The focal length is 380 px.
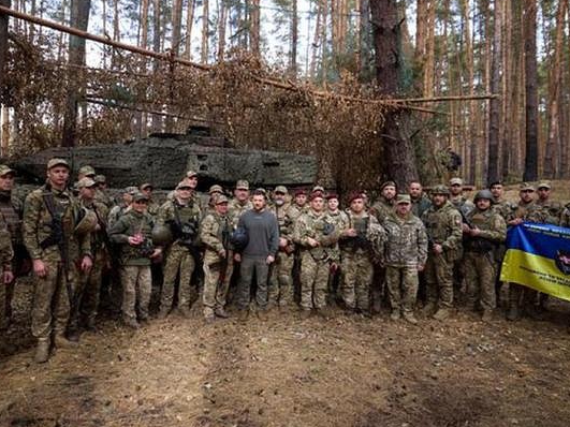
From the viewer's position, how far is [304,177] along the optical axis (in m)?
8.78

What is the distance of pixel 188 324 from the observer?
237 inches

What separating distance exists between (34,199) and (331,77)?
11.6 meters

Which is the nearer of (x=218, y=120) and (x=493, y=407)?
(x=493, y=407)

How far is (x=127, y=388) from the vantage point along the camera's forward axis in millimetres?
4180

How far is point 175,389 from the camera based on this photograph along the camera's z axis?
4177 mm

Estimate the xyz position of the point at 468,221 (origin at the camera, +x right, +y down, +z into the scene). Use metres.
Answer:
(3.17, 0.11, 6.89)

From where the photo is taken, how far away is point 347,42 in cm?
1549

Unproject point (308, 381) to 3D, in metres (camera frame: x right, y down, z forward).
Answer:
(0.25, 1.85, 4.44)

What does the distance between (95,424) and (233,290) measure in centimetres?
407

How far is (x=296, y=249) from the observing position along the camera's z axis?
23.0 feet

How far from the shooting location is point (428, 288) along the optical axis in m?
7.06

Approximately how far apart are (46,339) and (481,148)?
3298 cm

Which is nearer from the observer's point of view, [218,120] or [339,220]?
[339,220]

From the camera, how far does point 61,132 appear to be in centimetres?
850

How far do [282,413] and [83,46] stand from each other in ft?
32.3

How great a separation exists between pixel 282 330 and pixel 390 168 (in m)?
4.58

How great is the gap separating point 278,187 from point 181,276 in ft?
8.70

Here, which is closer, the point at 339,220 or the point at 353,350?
the point at 353,350

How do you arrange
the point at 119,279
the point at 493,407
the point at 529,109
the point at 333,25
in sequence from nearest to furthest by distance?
the point at 493,407
the point at 119,279
the point at 529,109
the point at 333,25

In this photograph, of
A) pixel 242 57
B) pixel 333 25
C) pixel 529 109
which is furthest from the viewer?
pixel 333 25

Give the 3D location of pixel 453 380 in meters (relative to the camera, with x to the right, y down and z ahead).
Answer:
(1.93, 1.91, 4.71)

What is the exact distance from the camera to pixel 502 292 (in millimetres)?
7532
